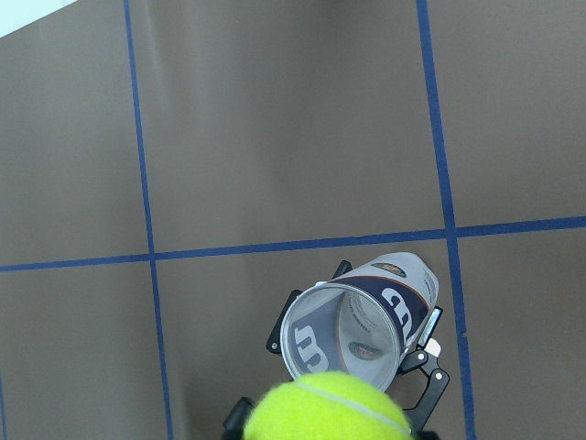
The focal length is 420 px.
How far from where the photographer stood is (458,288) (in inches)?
16.77

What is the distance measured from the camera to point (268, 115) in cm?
51.2

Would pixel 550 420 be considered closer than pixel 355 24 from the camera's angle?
Yes

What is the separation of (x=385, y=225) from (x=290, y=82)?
20.0 centimetres

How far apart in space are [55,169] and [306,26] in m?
0.468

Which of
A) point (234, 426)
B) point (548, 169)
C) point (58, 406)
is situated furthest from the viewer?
point (58, 406)

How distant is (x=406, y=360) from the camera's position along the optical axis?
11.84 inches

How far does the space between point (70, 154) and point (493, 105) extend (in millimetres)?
603

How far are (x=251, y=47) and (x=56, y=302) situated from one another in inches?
20.43

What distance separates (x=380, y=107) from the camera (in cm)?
45.2

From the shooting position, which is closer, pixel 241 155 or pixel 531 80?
pixel 531 80

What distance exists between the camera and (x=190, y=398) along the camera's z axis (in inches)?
22.90

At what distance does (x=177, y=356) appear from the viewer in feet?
1.933

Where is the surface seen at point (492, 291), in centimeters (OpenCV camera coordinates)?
(19.4, 7.1, 41.3)

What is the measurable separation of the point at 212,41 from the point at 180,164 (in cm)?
16.4

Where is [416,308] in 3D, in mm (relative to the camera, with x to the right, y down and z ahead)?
(85, 62, 293)

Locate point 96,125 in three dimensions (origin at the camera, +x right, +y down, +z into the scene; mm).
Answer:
(-297, -141, 639)

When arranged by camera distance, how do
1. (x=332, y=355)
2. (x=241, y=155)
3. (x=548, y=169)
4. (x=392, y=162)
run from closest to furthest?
(x=332, y=355)
(x=548, y=169)
(x=392, y=162)
(x=241, y=155)

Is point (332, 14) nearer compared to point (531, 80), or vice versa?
point (531, 80)

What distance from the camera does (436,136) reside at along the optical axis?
1.408 ft

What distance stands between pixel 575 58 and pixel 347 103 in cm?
21.4

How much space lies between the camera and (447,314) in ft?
1.420

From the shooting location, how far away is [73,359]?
2.242ft
